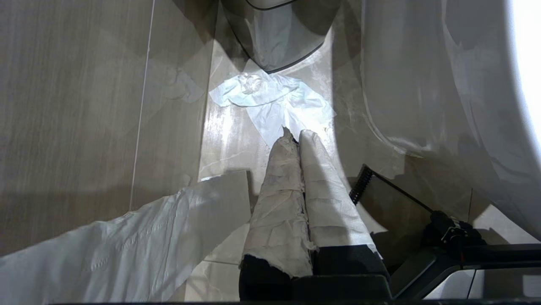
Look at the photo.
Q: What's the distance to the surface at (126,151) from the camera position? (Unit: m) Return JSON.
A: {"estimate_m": 0.337}
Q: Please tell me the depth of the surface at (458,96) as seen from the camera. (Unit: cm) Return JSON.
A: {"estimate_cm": 28.0}
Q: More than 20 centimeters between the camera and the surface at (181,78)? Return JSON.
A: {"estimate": true}
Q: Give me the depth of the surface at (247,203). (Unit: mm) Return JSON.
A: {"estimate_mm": 586}
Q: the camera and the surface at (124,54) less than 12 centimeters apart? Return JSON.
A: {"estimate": false}
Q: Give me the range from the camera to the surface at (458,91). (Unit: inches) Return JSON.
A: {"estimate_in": 10.9}
